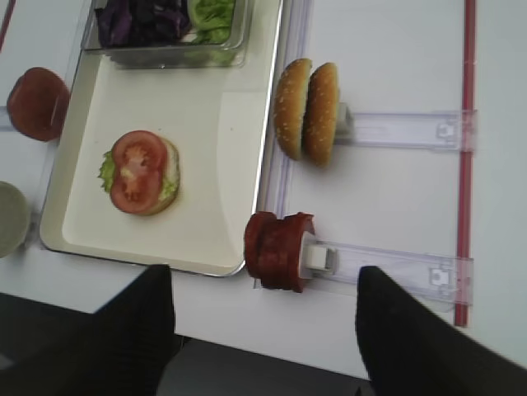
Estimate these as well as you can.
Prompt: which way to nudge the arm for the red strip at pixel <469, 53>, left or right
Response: Right

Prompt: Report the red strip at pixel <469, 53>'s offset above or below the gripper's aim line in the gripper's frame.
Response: Up by 1.9 in

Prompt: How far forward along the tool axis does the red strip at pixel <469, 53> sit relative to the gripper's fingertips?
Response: ~11.7 in

